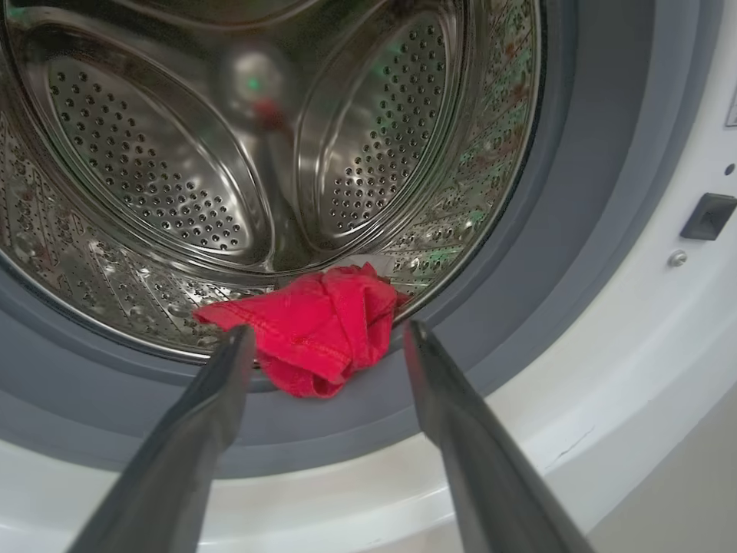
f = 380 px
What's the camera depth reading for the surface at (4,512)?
17.0 cm.
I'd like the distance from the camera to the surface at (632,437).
23.5 cm.
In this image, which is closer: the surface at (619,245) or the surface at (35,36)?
The surface at (619,245).
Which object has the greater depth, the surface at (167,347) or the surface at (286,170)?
The surface at (286,170).
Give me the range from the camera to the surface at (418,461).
22.9 cm.
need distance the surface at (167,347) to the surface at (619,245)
26.0 cm.
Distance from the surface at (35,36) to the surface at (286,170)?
28.1 cm.
